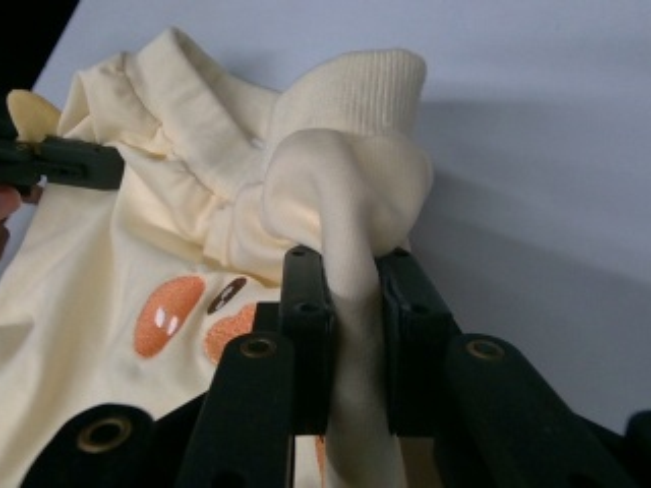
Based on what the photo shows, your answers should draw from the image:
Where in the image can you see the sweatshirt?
(125, 265)

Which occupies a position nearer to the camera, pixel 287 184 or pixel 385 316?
pixel 385 316

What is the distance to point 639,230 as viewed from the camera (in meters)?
0.117

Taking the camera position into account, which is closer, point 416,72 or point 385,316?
point 385,316

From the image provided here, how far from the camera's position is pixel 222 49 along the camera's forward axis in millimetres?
262

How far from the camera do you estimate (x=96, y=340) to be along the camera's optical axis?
0.668 feet

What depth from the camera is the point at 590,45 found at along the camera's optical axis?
0.461 ft

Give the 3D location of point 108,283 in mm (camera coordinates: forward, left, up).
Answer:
(210, 106, -19)

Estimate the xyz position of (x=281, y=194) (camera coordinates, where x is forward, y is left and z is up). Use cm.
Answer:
(10.7, 1.1, 1.2)

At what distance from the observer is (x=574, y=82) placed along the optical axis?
139mm

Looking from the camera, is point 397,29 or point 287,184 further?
point 397,29

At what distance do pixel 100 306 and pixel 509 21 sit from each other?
21.1 centimetres

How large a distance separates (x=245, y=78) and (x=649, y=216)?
19.4 cm

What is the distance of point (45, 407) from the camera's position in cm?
19.8

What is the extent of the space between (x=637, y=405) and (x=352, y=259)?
0.254 ft

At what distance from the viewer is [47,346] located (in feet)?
0.656

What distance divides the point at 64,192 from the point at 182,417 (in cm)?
23.9

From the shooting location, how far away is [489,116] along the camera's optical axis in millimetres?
151
